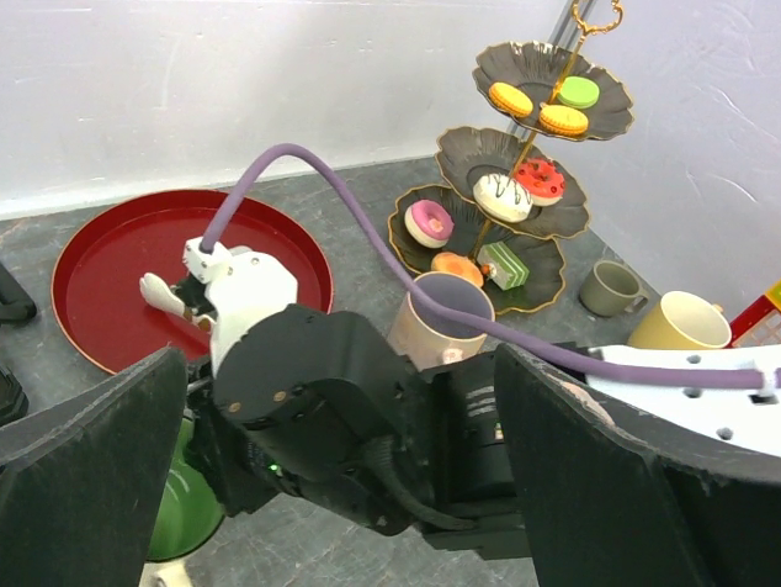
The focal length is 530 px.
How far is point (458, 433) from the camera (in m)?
0.234
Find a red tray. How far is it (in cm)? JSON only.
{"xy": [127, 244], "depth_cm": 63.3}
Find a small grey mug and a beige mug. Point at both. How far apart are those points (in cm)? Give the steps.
Small grey mug: at (614, 294), depth ≈ 67.5 cm
Beige mug: at (683, 324), depth ≈ 61.7 cm
Difference across the image ≈ 6.3 cm
Depth difference = 67.5 - 61.7 = 5.8 cm
Straight-line distance = sqrt(difference across the image^2 + depth difference^2) = sqrt(6.3^2 + 5.8^2) = 8.6 cm
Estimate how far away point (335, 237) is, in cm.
72.1
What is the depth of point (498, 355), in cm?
14.6
